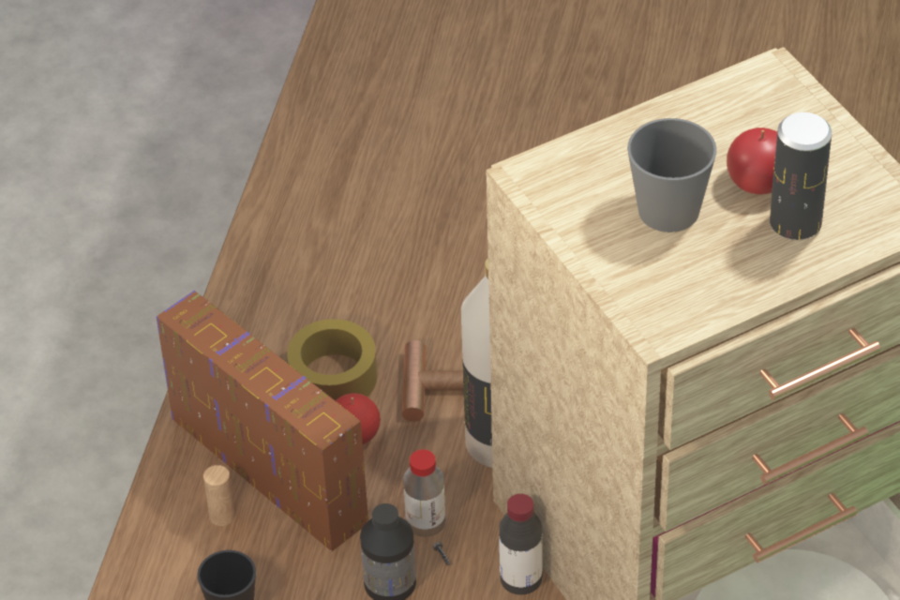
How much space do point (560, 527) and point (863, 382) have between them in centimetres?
41.1

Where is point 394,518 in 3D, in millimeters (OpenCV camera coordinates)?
(-63, 246, 2973)

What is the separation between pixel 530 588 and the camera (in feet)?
10.01

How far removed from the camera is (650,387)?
2588mm

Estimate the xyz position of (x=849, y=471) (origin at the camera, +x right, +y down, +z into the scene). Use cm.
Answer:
(43.3, 18.5, 286.6)

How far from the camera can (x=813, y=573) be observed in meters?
3.03

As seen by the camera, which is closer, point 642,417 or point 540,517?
point 642,417

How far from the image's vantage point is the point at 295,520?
10.284 feet

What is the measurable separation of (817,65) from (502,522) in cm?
98.6

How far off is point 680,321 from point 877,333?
9.50 inches

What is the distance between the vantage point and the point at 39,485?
4061mm

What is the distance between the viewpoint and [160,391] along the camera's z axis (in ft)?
13.73

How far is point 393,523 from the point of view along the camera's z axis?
2972 mm

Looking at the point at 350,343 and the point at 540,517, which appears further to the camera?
the point at 350,343

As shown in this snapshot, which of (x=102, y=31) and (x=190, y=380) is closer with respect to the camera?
(x=190, y=380)

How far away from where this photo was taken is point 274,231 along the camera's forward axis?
3.47 meters

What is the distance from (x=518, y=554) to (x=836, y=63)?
3.317ft
